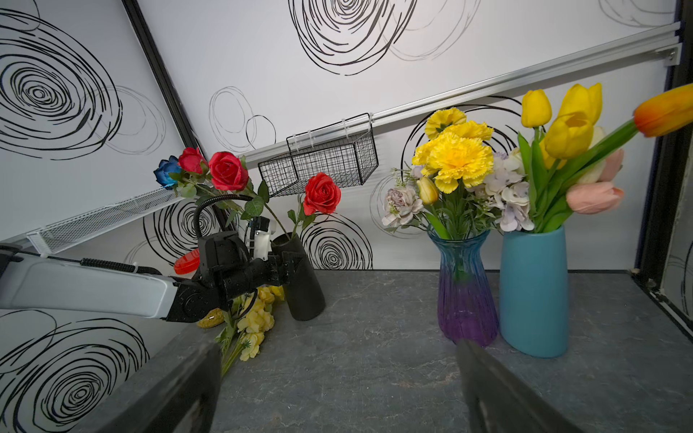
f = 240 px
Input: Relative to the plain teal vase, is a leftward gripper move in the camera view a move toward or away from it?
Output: away from
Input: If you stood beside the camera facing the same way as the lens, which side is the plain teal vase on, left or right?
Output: right
